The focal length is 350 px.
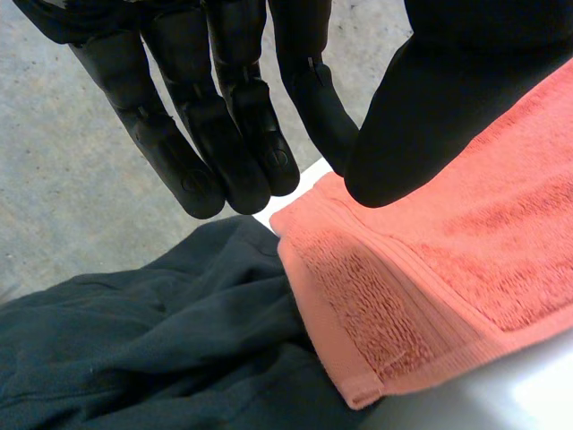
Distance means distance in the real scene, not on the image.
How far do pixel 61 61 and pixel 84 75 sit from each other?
30 mm

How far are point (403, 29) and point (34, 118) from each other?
602mm

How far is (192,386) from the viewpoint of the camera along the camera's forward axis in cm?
15.2

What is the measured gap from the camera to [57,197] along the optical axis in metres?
0.490

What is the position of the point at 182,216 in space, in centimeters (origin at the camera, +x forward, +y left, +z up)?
(55.5, 16.6, 0.3)

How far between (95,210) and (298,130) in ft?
1.132

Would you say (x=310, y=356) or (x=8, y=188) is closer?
(x=310, y=356)

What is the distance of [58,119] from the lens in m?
0.471

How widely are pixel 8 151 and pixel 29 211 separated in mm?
83

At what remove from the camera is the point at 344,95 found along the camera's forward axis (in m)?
0.620

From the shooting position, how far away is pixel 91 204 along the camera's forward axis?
1.659 feet

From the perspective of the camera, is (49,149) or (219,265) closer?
(219,265)

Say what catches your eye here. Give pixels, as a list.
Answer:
- dark garment [134, 349]

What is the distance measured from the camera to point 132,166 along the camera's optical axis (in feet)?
1.687

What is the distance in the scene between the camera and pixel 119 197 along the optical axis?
0.517 m

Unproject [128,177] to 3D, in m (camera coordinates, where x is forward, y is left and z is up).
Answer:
(0.515, 0.234, 0.059)

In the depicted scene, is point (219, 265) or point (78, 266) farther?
point (78, 266)

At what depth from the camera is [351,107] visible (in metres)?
0.629
